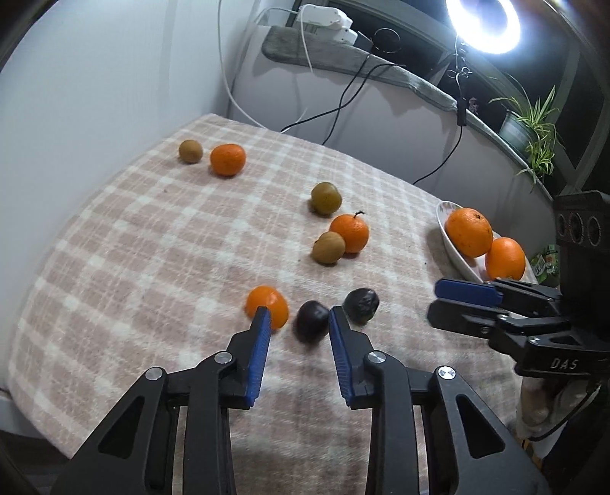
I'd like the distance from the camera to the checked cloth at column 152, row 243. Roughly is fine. 15 centimetres.
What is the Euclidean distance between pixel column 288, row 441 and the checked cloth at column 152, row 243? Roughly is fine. 16 centimetres.
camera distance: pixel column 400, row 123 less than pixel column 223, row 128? Nope.
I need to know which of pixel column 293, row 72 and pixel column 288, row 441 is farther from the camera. Pixel column 293, row 72.
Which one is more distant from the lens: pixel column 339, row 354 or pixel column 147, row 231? Pixel column 147, row 231.
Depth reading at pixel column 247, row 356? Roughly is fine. 8 centimetres.
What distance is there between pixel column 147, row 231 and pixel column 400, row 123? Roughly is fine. 51 centimetres.
